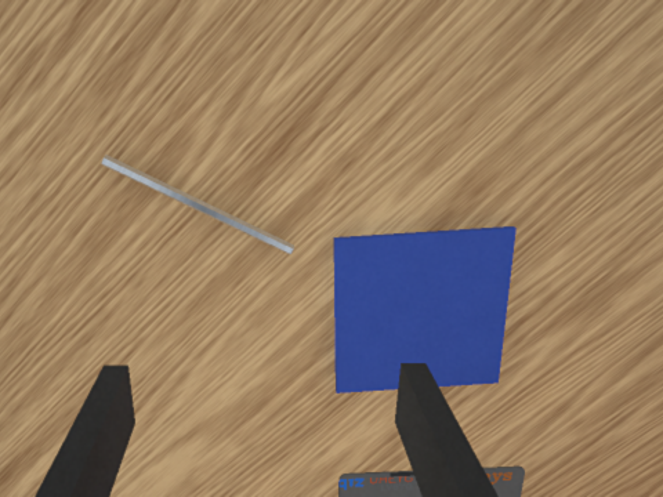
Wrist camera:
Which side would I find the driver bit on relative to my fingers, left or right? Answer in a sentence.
Measured against the claw, the driver bit lies left.
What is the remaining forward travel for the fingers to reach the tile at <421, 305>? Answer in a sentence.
In the gripper's forward direction, the gap from the tips to the tile at <421, 305> measures 7.4 centimetres.
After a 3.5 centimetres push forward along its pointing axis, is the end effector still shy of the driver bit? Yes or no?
Yes
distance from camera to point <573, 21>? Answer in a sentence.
The camera sees point <573, 21> at a depth of 16.7 centimetres.
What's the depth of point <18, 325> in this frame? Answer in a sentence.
Point <18, 325> sits 20.0 centimetres from the camera.
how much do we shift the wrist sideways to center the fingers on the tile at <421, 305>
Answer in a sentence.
Measured left/right from the fingertips, the tile at <421, 305> sits 6.3 centimetres to the right.
